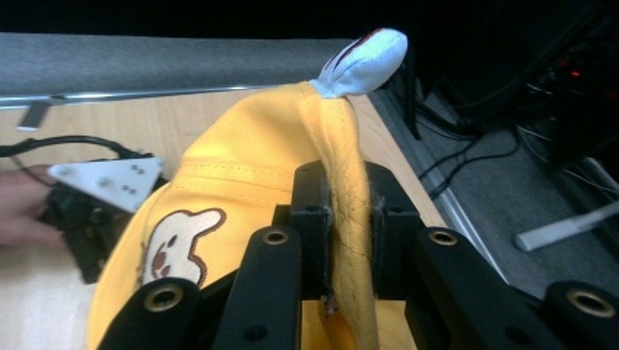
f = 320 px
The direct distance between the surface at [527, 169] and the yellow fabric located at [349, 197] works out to 1.84m.
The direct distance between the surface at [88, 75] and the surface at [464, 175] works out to 1.64m.
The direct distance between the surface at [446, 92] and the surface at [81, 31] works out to 1.58m.
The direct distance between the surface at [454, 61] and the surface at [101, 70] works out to 1.48m.
